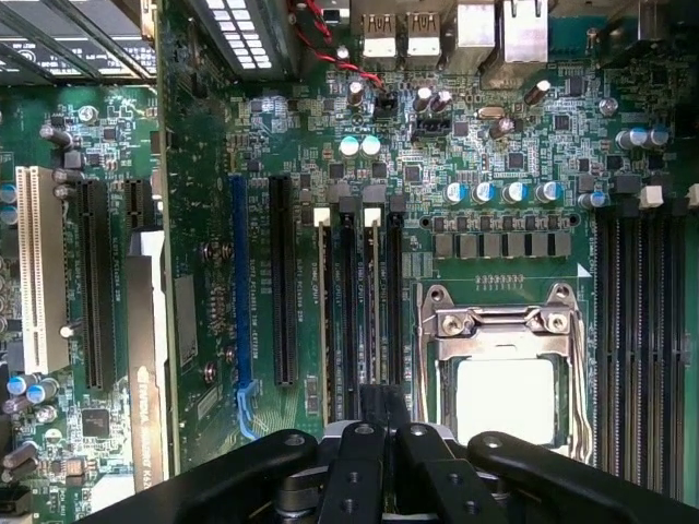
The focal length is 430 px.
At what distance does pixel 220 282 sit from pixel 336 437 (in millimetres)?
77

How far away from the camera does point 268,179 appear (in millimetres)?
188

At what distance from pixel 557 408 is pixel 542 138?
0.395 ft

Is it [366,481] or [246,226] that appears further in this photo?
[246,226]

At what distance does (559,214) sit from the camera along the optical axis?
0.625 feet

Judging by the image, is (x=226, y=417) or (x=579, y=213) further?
(x=579, y=213)

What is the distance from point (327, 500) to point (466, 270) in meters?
0.135

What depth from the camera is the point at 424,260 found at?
0.624 feet

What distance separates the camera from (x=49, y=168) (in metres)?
0.186

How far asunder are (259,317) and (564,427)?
144mm

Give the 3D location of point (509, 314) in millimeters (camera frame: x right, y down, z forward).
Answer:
(71, 21, 189)

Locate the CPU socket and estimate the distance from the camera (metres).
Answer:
[501,370], 0.187 metres

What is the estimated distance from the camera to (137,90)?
18.7 centimetres

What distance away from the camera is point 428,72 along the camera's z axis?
0.187 metres

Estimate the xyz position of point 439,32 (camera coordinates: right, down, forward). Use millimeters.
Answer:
(37, -95, 172)

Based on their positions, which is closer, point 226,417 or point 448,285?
point 226,417

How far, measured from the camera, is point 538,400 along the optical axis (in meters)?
0.187

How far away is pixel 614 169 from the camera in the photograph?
0.624 ft
